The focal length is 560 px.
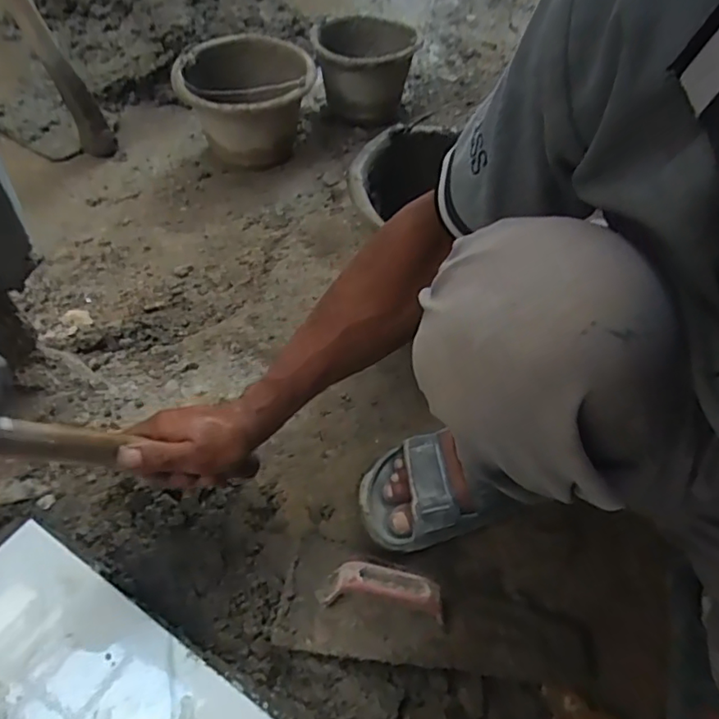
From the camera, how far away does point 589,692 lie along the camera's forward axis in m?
0.52

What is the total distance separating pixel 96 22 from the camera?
1320mm

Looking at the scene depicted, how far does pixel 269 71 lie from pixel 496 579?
3.626 ft

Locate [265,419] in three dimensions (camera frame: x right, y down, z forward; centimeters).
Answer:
(-7.9, 5.0, 47.8)

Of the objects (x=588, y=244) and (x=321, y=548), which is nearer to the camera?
(x=588, y=244)

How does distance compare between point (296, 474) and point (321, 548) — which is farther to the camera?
point (296, 474)

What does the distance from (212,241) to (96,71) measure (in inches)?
21.96

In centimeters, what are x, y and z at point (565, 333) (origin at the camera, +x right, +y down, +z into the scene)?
(8.3, -1.0, 22.7)

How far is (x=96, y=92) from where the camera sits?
47.23 inches

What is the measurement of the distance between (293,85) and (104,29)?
0.64 m

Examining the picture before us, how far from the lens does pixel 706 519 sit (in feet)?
1.35

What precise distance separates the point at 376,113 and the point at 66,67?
1.963ft

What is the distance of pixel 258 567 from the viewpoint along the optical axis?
0.54 m

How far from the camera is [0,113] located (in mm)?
1138

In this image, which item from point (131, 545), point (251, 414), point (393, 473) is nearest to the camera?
point (251, 414)

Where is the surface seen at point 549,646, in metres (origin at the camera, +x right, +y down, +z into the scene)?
(0.179, 0.271, 0.532)

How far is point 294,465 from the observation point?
0.62 meters

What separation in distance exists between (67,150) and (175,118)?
0.23 metres

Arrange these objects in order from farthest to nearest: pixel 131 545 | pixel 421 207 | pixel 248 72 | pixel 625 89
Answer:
1. pixel 248 72
2. pixel 131 545
3. pixel 421 207
4. pixel 625 89

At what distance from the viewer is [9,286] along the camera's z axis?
52.6 centimetres

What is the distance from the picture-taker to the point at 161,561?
53.3cm

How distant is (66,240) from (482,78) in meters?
1.08
